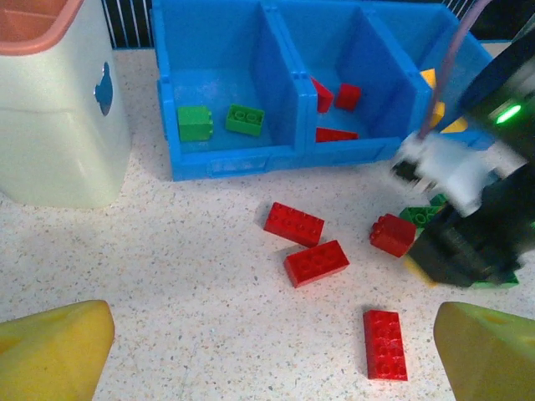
In an unaltered print of this photo, which half, left or right, should you tell a friend to check for the red studded plastic brick seen at [385, 355]?
Answer:
right
Compared with panning right, does panning the camera left carry less or more chance of the red studded plastic brick seen at [385, 355] blocking the middle of the view?
Answer:
less
